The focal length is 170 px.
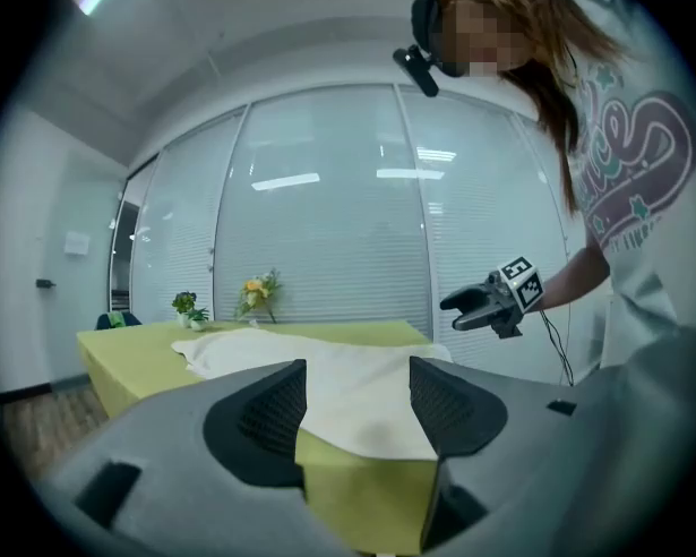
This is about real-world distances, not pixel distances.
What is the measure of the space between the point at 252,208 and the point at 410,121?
103.0 cm

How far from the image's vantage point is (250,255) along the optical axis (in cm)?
76.8

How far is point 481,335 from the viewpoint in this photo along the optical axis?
0.662m

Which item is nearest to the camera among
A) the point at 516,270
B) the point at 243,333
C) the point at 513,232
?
the point at 516,270

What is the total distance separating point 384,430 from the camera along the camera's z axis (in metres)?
0.145

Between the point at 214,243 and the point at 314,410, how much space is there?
0.966 meters

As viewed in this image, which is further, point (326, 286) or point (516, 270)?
point (326, 286)

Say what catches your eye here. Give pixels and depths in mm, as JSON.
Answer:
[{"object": "towel", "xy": [328, 375], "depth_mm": 269}]

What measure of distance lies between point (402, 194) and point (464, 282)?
0.505 meters

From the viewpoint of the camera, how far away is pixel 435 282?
2.263 ft

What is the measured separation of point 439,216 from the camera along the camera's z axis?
71.1cm

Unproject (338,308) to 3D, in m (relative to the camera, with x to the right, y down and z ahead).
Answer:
(-0.039, 0.128, 0.722)

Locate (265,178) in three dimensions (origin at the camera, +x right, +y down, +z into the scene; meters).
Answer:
(-0.448, -0.534, 0.794)

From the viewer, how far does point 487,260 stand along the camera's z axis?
68.0cm

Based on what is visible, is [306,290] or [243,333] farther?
[306,290]

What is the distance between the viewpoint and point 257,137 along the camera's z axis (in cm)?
82.8

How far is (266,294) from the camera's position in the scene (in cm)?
70.5

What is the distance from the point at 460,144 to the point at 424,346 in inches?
44.37
